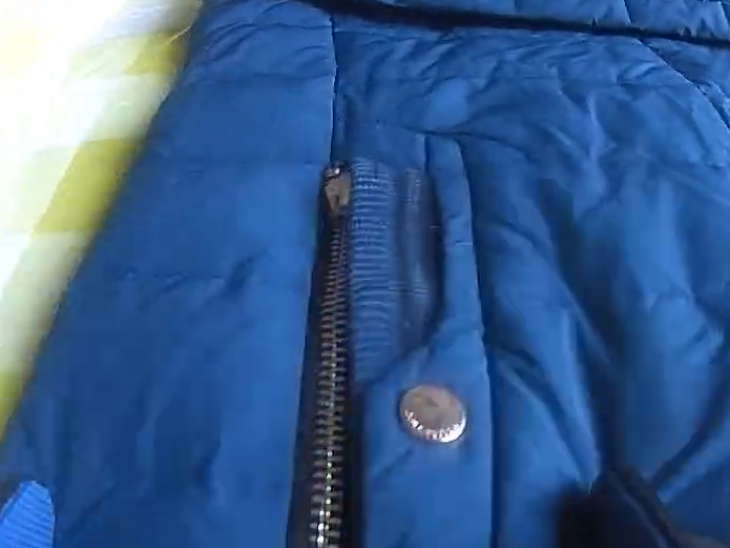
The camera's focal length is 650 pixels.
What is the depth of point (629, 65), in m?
0.21
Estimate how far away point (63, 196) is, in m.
0.21
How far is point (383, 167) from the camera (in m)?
0.18
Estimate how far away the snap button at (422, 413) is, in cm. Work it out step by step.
Real span ≈ 1.3 cm
Opposite edges: (398, 413), (466, 413)
Apparent span = 466 - 398 = 68 px
Depth = focal length × real span / apparent span = 650 × 1.3 / 68 = 12.4 cm
